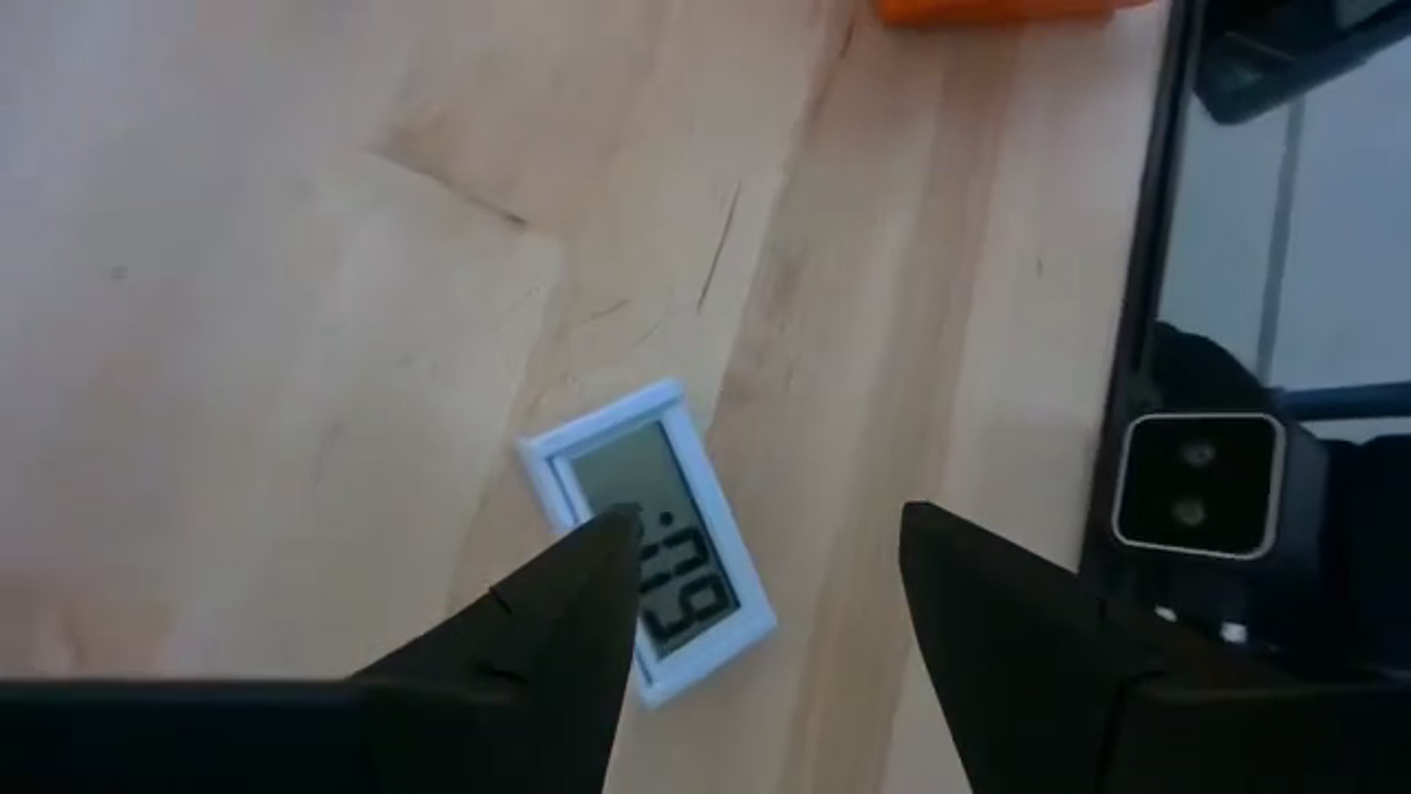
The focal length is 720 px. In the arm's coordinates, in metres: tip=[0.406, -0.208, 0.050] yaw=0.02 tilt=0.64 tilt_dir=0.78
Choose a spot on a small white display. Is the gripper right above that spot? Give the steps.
Small white display: pixel (620, 459)
Going straight down, the gripper lands at: (627, 504)
Error right in the image ≈ -0.007 m
Error up in the image ≈ 0.010 m
Image right, in the arm's axes = (cos(yaw), sin(yaw)) = (cos(0.02), sin(0.02)) = (1.000, 0.020)
Image up, in the arm's axes = (-sin(yaw), cos(yaw)) = (-0.020, 1.000)
Move = error right × image right + error up × image up = -0.007 × (1.000, 0.020) + 0.010 × (-0.020, 1.000) = (-0.007, 0.010) m
New position = tip + move = (0.406, -0.208) + (-0.007, 0.010) = (0.399, -0.198) m
Length of the move = √((-0.007)² + 0.010²) = 0.012 m
Lined up (within 0.02 m)? 0.012 < 0.02, so yes
